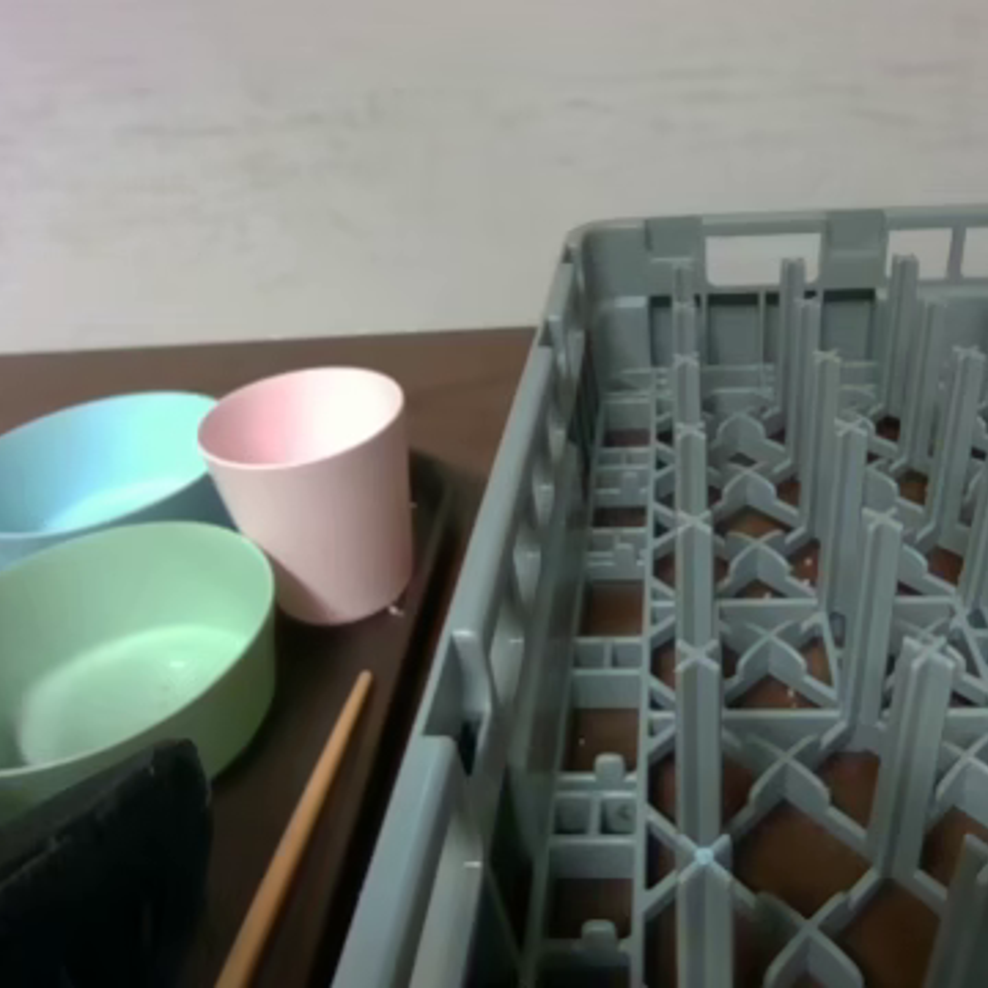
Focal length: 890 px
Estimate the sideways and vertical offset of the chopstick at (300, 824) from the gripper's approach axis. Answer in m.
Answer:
0.102 m left, 0.136 m down
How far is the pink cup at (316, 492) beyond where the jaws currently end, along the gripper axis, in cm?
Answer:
about 20.8 cm
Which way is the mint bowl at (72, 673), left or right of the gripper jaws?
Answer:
left
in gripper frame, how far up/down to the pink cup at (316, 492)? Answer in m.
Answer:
0.058 m down
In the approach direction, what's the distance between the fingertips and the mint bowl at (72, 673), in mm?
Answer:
about 198 mm
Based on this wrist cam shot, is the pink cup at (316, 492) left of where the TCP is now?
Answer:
yep
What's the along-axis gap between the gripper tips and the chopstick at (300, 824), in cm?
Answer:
about 13.3 cm
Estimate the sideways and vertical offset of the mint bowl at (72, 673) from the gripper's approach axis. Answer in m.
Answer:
0.209 m left, 0.128 m down
